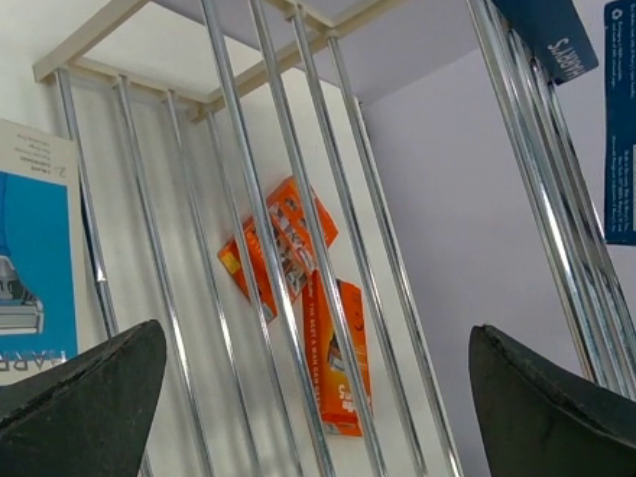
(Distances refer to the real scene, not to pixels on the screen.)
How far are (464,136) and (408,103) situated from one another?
0.127 meters

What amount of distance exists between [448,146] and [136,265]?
0.650m

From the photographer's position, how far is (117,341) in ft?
0.412

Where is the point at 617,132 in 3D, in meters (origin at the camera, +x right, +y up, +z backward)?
(0.135, 0.048, -0.252)

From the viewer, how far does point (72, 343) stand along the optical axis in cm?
39.8

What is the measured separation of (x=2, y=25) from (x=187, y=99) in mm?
181

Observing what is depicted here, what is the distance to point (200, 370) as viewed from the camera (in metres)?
0.524

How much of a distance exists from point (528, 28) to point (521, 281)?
0.656 m

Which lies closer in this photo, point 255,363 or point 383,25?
point 255,363

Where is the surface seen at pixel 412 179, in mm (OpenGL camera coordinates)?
(171, 105, -1028)

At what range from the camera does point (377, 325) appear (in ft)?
1.447

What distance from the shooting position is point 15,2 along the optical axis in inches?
19.45

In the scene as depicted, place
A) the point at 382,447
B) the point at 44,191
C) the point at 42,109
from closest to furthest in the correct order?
1. the point at 44,191
2. the point at 42,109
3. the point at 382,447

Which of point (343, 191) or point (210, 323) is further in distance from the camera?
point (210, 323)

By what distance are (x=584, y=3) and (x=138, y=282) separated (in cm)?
79.0

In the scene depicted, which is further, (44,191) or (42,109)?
(42,109)

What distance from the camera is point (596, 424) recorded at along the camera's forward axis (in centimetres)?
7.9

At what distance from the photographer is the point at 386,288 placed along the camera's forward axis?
2.911 ft

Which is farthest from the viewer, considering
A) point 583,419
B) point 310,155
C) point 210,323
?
point 310,155

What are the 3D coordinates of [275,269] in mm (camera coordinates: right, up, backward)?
(-26, -20, -358)

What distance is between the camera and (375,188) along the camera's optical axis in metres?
0.511

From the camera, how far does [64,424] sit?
0.094 metres

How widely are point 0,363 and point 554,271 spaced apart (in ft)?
1.078
